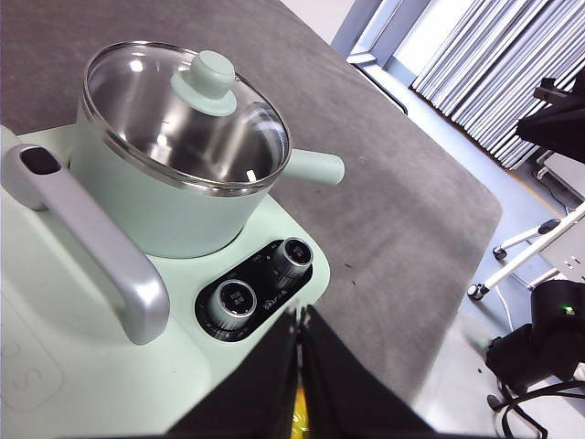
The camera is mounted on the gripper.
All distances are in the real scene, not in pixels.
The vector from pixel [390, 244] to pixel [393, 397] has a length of 51.4cm.
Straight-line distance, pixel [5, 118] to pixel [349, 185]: 42.7cm.
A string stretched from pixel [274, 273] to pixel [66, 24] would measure 44.9cm.
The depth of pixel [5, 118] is 40.5cm.
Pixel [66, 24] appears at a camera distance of 54.2cm.
